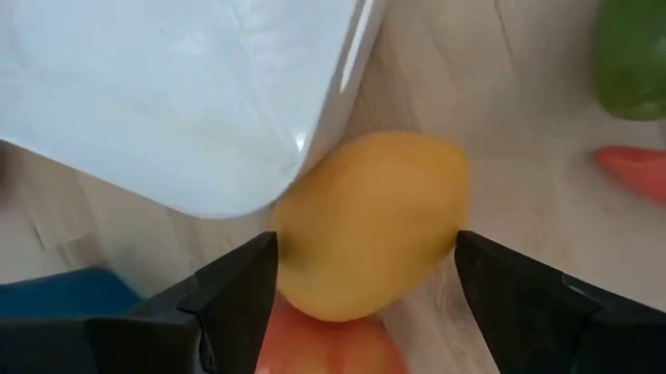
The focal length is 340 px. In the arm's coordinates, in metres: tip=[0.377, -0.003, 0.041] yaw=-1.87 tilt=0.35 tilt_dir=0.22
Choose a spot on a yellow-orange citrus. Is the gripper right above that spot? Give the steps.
Yellow-orange citrus: at (370, 224)
Where the gripper would land: (367, 248)
Offset right in the image ≈ 0.002 m
Offset up in the image ≈ 0.008 m
Image right, in the arm's axes = (cos(yaw), sin(yaw)) = (cos(-1.87), sin(-1.87)) = (-0.295, -0.956)
Image up, in the arm's axes = (-sin(yaw), cos(yaw)) = (0.956, -0.295)
Move = offset right × image right + offset up × image up = 0.002 × (-0.295, -0.956) + 0.008 × (0.956, -0.295) = (0.007, -0.004) m
New position = tip + move = (0.377, -0.003) + (0.007, -0.004) = (0.384, -0.007) m
Distance to move = √(0.007² + (-0.004)²) = 0.008 m
Lined up (within 0.02 m)? 0.008 < 0.02, so yes
